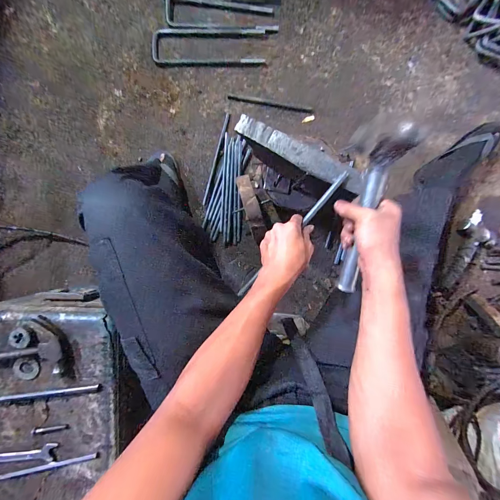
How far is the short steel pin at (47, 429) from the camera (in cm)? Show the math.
Opposite edges: (31, 432), (69, 427)
Physical size ≈ 7.0 cm
Size in pixels = √((69 - 31)² + (432 - 427)²) = 38 px
Focal length ≈ 260 px
Depth = focal length × physical size / size in pixels = 260 × 7.0 / 38 = 47.9 cm
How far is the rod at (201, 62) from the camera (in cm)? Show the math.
Opposite edges: (152, 59), (265, 59)
Physical size ≈ 36.7 cm
Size in pixels = 265 - 152 = 113 px
Depth = focal length × physical size / size in pixels = 260 × 36.7 / 113 = 84.4 cm
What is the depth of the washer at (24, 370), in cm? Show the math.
Opposite edges: (12, 369), (40, 369)
Physical size ≈ 5.2 cm
Size in pixels = 40 - 12 = 28 px
Depth = focal length × physical size / size in pixels = 260 × 5.2 / 28 = 48.3 cm
